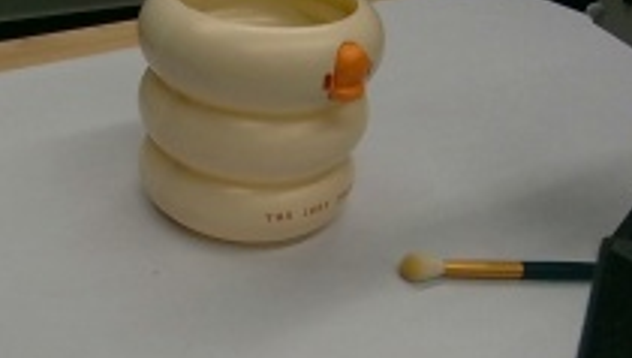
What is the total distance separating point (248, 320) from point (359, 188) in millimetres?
117

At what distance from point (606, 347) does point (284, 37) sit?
0.18m

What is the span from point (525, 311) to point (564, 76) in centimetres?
27.8

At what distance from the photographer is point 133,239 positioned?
28.5cm

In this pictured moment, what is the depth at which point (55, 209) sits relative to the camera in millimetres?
294

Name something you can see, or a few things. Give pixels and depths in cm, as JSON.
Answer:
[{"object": "small brush", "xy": [501, 272], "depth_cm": 30.0}]

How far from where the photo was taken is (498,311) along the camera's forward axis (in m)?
0.28

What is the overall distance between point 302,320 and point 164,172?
0.291ft

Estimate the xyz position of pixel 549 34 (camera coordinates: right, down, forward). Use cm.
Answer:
(19.0, -11.9, 59.6)

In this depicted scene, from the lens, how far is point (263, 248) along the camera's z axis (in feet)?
0.97

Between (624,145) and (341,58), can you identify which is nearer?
(341,58)

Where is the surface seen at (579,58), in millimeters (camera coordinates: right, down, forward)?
(198, -91, 553)

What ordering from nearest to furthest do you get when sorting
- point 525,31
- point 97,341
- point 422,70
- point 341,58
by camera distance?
point 97,341 → point 341,58 → point 422,70 → point 525,31

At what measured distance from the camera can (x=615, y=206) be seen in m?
0.37

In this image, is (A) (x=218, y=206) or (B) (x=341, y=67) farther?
(A) (x=218, y=206)

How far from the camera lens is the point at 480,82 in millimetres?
490

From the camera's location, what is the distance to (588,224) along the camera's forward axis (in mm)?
354

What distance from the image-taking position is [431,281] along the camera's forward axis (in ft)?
0.97
